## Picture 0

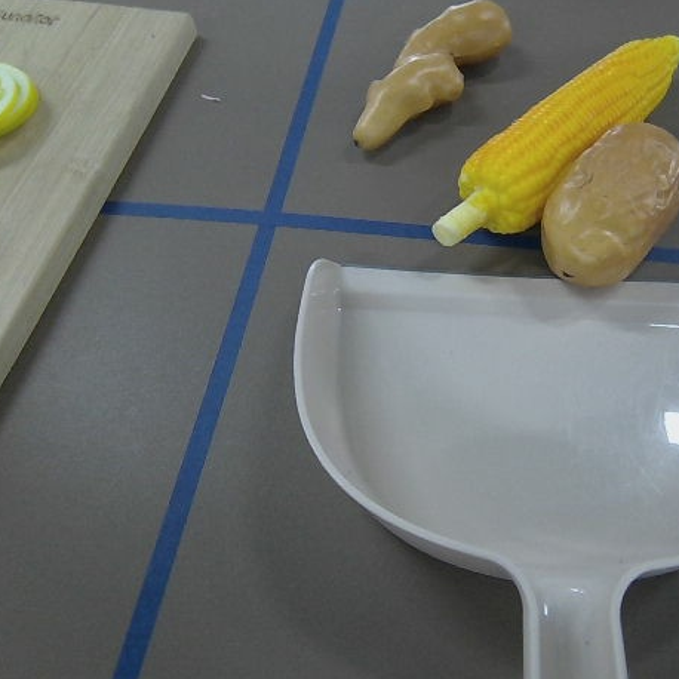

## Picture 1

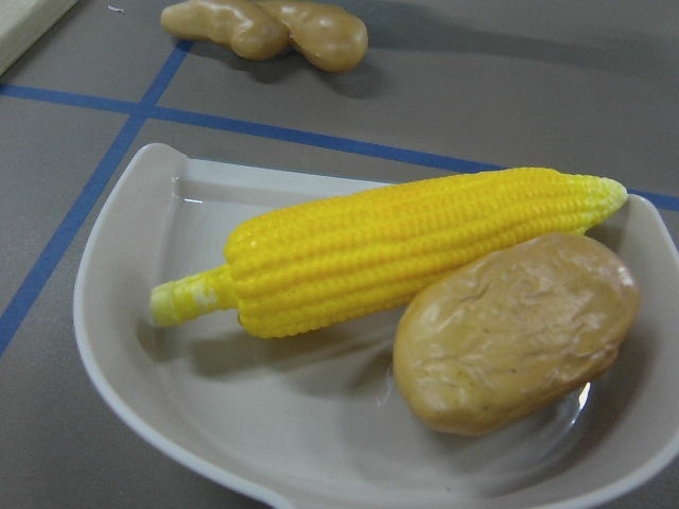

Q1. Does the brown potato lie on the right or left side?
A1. right

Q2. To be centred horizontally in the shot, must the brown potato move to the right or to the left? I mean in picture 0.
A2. left

